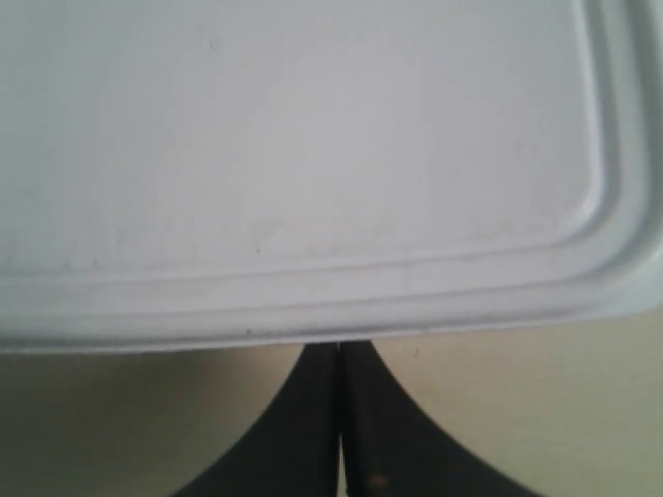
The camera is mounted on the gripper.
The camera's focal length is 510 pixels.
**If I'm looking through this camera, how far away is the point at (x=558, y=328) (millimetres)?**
About 149 mm.

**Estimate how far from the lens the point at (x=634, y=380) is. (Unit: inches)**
Maybe 5.6 in.

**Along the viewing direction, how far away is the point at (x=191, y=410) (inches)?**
The depth is 6.4 in.

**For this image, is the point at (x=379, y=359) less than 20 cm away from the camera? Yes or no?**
Yes.

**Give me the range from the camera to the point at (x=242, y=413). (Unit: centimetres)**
16.0 cm.

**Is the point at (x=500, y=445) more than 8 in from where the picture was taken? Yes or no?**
No.

